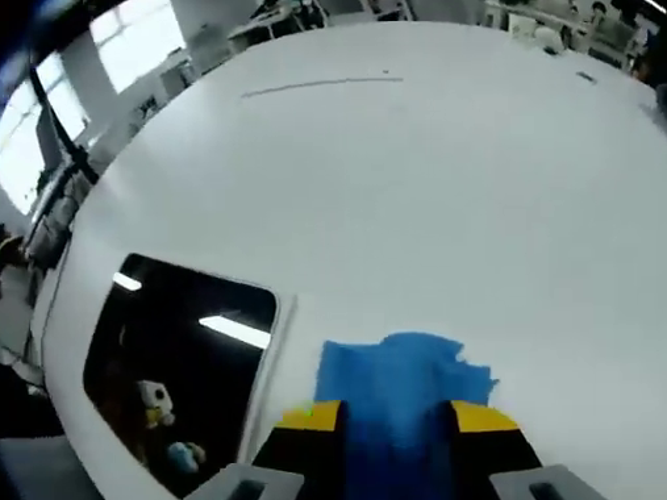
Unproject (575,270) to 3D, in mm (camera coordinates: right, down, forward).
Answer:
(153, 9, 127)

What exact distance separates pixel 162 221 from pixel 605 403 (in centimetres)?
40.5

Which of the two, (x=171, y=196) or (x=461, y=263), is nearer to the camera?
(x=461, y=263)

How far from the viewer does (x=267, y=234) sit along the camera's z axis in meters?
0.20

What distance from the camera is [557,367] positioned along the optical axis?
0.10 m

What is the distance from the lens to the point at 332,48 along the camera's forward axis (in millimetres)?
526

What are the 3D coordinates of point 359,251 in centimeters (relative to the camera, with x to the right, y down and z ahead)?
(1.7, 0.1, 17.5)

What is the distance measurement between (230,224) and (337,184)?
9.5 centimetres

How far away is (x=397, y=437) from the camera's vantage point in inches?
3.62

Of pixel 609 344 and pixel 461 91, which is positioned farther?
pixel 461 91

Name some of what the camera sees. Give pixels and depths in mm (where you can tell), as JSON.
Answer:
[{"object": "mirror", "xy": [176, 353]}, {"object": "white desk", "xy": [471, 208], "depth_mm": 174}]

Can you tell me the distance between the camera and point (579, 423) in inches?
3.11

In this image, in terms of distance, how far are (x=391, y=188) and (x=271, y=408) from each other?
0.17 m

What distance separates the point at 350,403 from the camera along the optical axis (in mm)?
106

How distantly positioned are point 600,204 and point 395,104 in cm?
23.5

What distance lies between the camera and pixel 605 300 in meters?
0.11

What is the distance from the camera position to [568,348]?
105 millimetres
